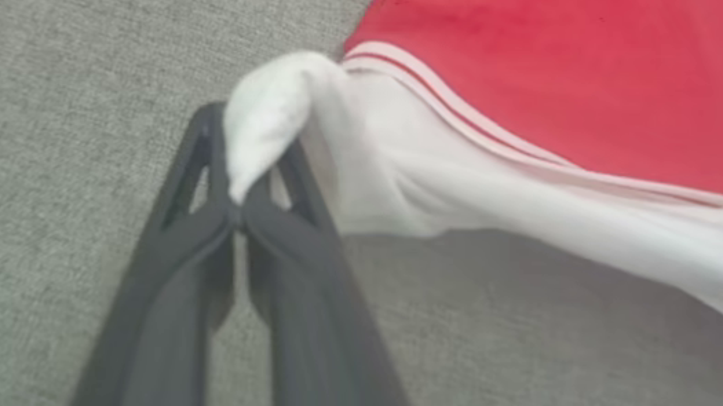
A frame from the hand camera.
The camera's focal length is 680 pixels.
the point at (333, 19) distance from viewpoint (m): 0.202
the point at (255, 29) distance from viewpoint (m): 0.190
the point at (99, 376) distance from viewpoint (m): 0.064
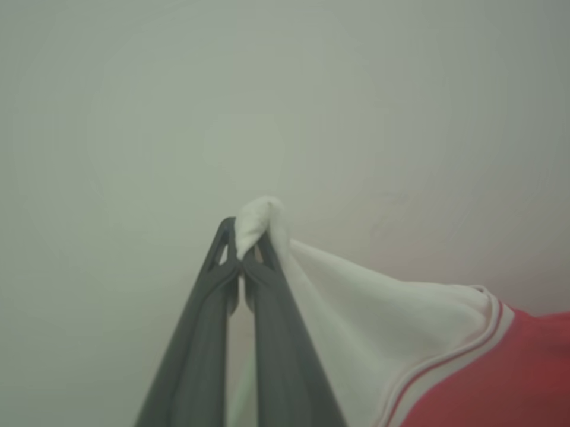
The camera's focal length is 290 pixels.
the point at (126, 198) distance from viewpoint (m): 0.226
the point at (10, 315) distance from viewpoint (m): 0.240
the point at (100, 107) distance from viewpoint (m): 0.228
